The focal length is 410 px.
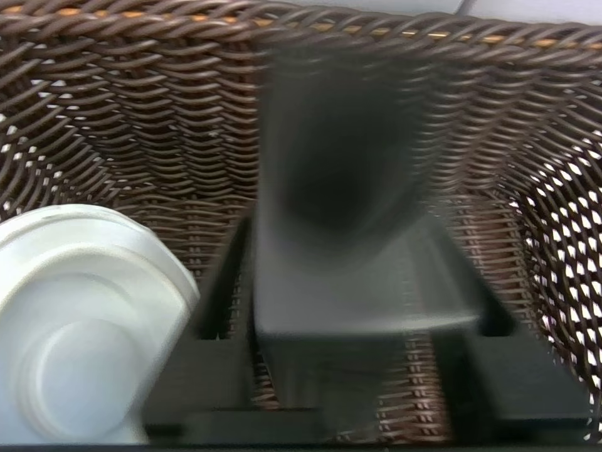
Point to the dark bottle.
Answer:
(340, 207)

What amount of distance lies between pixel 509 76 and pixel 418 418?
0.160m

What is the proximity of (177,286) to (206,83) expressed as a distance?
0.253ft

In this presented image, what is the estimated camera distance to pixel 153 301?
13.8 centimetres

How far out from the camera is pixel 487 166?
0.218 m

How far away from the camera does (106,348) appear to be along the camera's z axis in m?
0.130

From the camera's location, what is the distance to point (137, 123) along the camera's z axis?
0.172 meters

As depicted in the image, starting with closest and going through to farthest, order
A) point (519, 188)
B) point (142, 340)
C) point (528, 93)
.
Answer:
point (142, 340) → point (528, 93) → point (519, 188)

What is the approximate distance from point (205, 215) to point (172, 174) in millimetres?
27

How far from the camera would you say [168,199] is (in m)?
0.214

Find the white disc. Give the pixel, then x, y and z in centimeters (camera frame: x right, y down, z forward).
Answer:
(44, 332), at (-7.5, 3.1, 11.8)

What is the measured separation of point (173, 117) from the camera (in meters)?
0.169

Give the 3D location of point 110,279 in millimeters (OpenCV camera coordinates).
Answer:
(-63, 18, 132)

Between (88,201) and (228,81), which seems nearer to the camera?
(228,81)

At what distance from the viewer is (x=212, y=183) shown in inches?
8.27

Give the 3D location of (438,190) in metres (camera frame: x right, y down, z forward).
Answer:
(0.079, -0.020, 0.231)

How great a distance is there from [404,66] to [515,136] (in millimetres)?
83

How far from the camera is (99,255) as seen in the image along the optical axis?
0.125m
